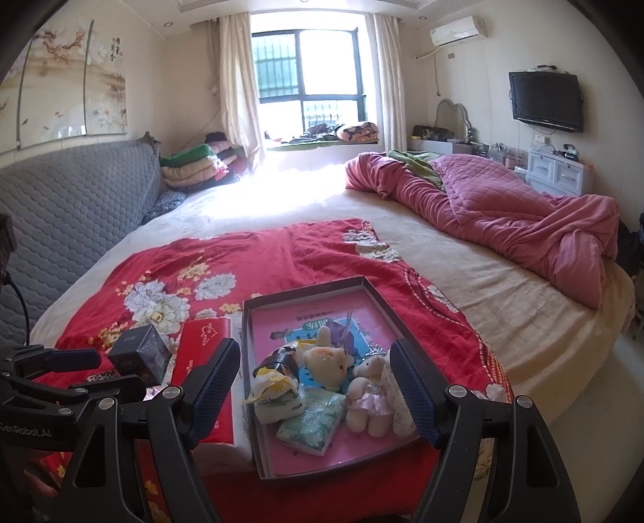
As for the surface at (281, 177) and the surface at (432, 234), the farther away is the surface at (281, 177).
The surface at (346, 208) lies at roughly 93 centimeters from the camera.
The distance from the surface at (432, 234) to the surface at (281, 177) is 127 centimeters.
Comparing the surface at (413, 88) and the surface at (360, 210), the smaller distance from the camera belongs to the surface at (360, 210).
